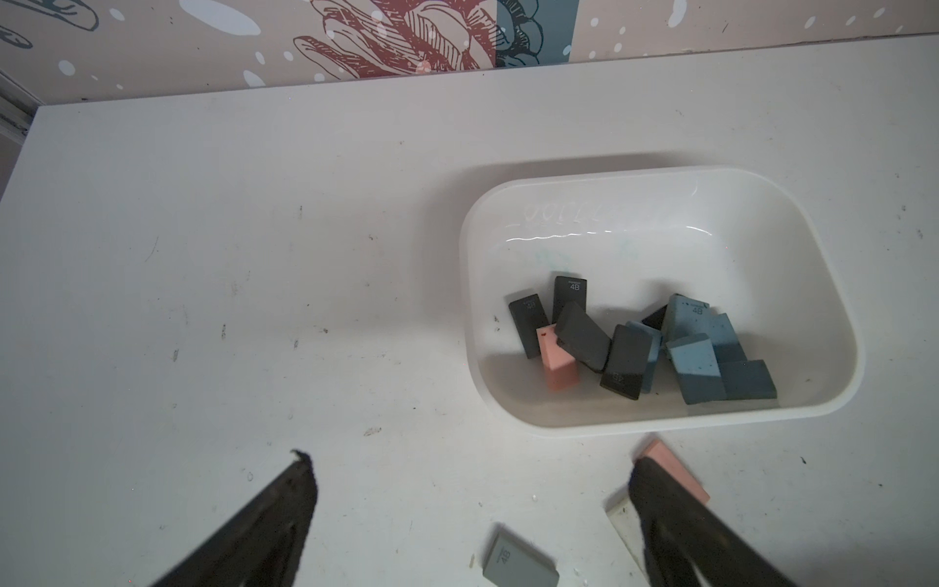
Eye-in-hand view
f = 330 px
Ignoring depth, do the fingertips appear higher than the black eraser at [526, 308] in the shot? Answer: No.
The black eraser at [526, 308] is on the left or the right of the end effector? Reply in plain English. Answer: right
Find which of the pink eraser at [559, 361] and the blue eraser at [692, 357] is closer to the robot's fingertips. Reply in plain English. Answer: The pink eraser is the closer one.
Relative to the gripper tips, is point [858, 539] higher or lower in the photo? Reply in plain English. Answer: Point [858, 539] is lower in the photo.
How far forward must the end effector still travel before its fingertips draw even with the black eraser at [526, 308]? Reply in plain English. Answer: Roughly 167 mm ahead of the tips.
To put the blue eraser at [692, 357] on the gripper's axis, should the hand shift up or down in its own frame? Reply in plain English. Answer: In the gripper's own frame, the vertical direction toward the blue eraser at [692, 357] is down.
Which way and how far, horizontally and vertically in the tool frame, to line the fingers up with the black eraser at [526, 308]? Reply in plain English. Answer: Shift 48 mm to the right and 47 mm down.
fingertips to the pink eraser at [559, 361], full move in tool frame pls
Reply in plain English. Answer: Using the gripper's own axes, the move from the fingertips to the pink eraser at [559, 361] is 68 mm to the right, 68 mm down and 131 mm forward.
